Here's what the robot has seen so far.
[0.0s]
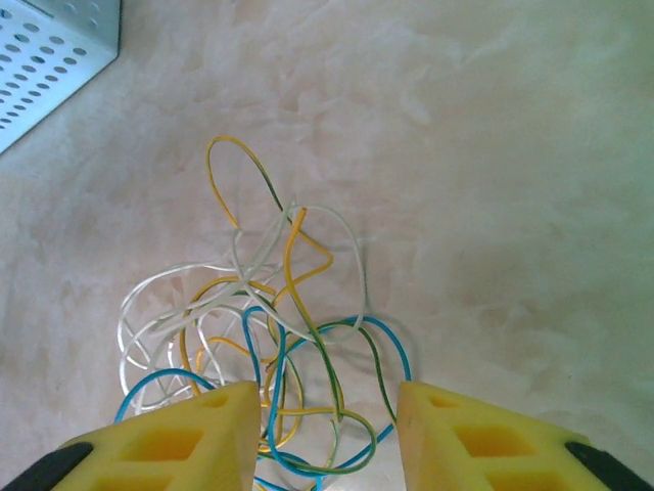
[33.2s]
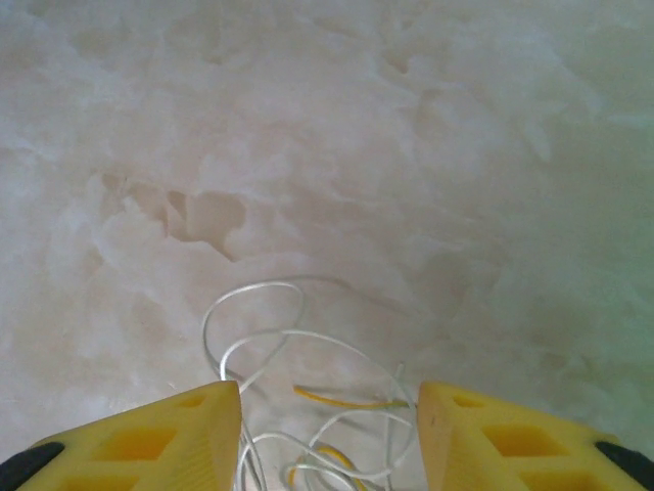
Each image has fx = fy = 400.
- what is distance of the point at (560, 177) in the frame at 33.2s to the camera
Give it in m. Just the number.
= 0.157
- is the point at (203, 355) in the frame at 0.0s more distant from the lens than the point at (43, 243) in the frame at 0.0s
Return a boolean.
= false
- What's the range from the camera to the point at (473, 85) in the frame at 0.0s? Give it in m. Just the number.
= 0.149
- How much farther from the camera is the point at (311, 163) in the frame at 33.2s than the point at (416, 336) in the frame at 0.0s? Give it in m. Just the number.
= 0.029
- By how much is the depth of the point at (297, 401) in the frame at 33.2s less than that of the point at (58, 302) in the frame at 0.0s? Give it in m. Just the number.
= 0.141
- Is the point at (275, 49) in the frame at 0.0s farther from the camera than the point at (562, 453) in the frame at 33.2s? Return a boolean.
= true
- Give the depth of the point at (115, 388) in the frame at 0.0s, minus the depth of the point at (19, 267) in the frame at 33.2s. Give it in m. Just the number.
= 0.052
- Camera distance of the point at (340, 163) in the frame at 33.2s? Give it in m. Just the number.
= 0.172
